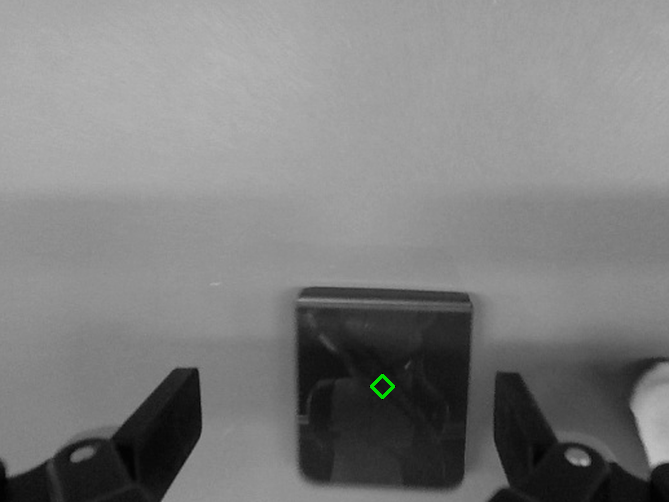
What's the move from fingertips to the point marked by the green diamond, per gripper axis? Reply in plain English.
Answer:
About 1 cm to the right, 2 cm down and 5 cm forward.
